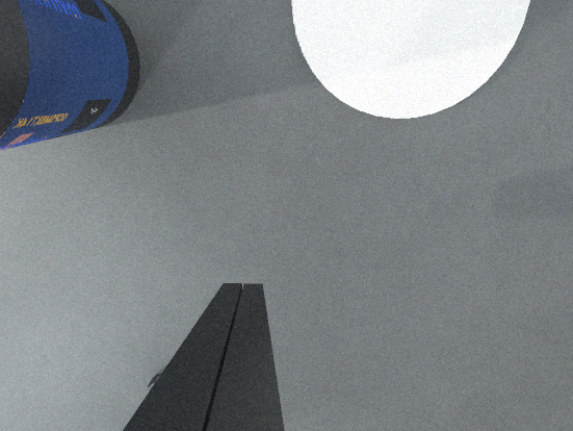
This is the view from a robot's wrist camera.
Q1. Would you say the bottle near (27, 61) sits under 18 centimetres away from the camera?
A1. Yes

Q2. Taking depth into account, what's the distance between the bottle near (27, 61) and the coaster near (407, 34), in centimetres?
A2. 13.4 centimetres

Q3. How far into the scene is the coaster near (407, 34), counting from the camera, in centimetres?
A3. 16.4 centimetres

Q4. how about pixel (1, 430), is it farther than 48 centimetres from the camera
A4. No

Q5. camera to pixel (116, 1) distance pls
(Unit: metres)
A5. 0.159 metres

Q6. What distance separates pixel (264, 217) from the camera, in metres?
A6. 0.187 metres

